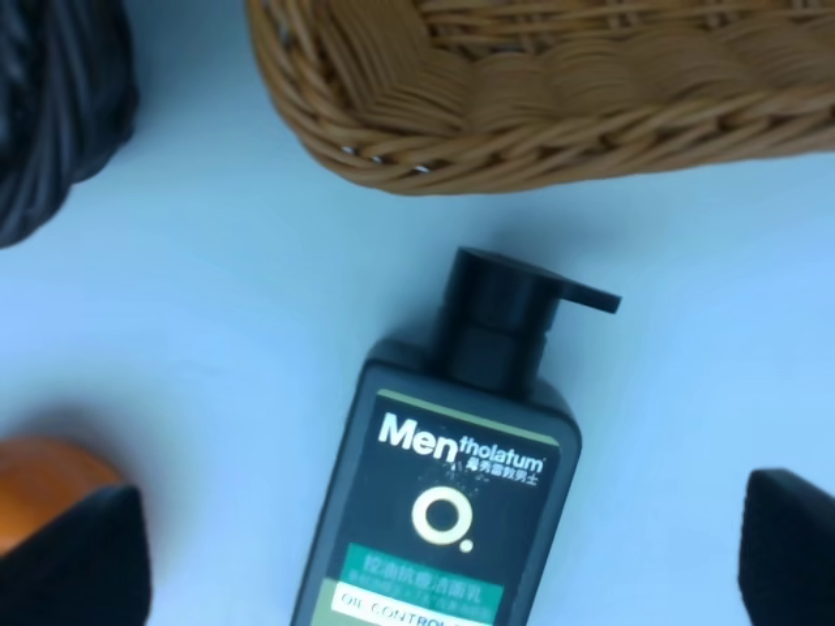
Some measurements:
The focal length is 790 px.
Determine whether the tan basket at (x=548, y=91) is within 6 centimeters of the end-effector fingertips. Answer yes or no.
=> No.
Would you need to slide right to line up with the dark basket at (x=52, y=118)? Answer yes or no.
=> No.
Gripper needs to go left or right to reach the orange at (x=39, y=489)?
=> Left, as far as I can tell.
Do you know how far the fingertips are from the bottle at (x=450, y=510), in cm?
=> Roughly 9.6 centimeters.
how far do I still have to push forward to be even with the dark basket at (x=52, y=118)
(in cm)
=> Around 4.4 centimeters to go.
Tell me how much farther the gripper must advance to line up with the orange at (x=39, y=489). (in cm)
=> Something like 8.8 centimeters.
